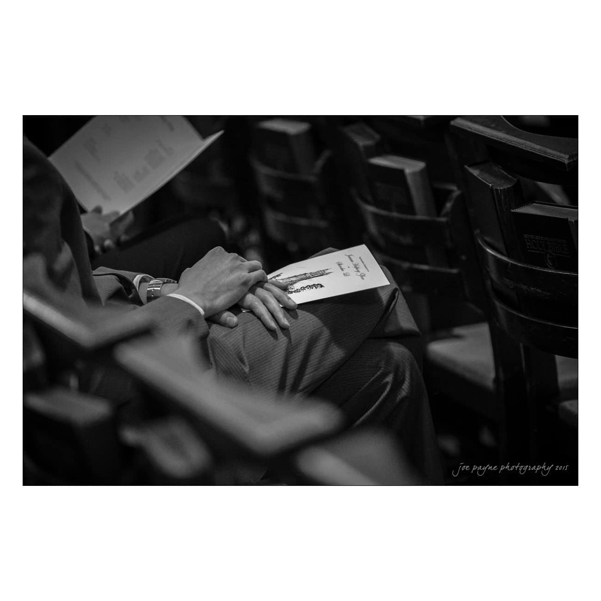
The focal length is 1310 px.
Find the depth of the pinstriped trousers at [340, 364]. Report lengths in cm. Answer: approx. 241.9 cm
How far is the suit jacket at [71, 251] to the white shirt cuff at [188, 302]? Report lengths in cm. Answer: approx. 23.0 cm
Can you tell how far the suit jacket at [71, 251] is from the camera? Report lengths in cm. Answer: approx. 237.2 cm
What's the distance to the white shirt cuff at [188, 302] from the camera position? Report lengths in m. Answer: approx. 2.382 m
